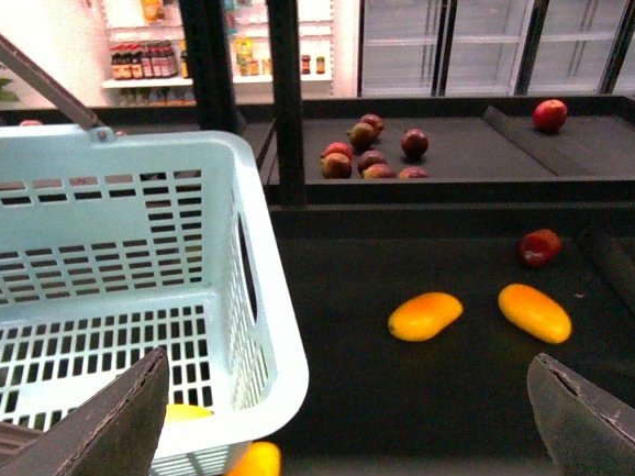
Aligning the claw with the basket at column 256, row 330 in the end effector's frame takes 0.046m to the left and 0.113m down.
